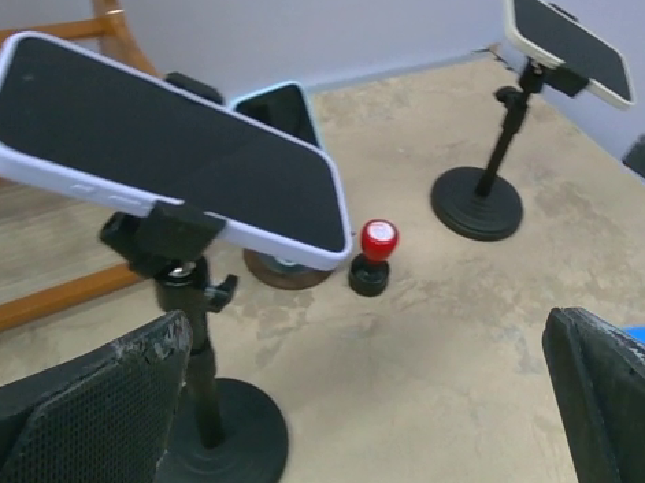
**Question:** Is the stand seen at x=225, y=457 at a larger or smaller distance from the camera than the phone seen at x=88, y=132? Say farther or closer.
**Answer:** farther

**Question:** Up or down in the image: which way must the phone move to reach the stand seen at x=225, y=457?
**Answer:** down

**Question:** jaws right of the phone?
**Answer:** yes

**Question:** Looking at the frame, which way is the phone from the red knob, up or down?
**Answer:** up

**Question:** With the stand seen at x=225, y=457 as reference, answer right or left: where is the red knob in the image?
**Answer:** right

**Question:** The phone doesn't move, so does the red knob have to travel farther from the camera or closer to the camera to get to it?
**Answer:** closer

